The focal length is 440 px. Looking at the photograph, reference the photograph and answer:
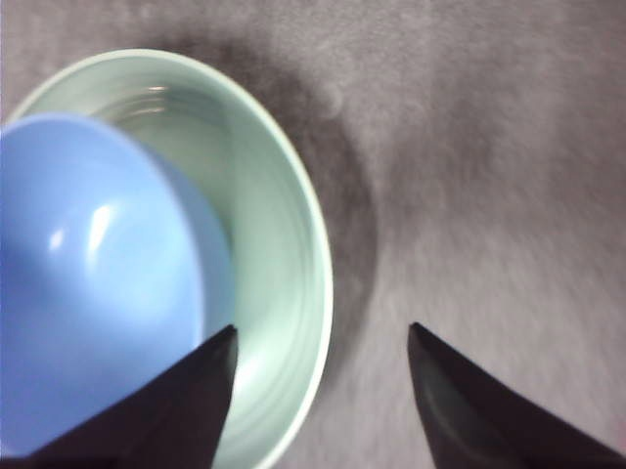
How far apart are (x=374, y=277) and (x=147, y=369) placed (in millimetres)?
122

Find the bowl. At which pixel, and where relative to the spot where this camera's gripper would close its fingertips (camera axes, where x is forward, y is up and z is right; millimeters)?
(87, 283), offset (113, 3, -125)

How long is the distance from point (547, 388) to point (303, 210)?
11.6 centimetres

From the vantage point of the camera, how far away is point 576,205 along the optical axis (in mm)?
163

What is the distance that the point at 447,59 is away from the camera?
7.01 inches

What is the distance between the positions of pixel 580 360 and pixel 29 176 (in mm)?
243

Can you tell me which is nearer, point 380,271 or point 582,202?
point 582,202

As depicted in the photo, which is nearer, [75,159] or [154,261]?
[75,159]

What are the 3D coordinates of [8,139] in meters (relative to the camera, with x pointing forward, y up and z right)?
(0.181, 0.039, -0.128)

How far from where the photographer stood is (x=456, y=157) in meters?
0.177

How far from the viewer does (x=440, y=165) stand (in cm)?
17.9

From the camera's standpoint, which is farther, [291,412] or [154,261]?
[154,261]

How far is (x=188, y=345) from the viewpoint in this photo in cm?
21.7

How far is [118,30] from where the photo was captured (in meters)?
0.233

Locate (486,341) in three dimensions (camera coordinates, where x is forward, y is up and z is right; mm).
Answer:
(174, -43, 65)

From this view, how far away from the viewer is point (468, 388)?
0.283ft

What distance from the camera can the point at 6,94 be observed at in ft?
0.861

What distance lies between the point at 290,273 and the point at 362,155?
6.0 centimetres
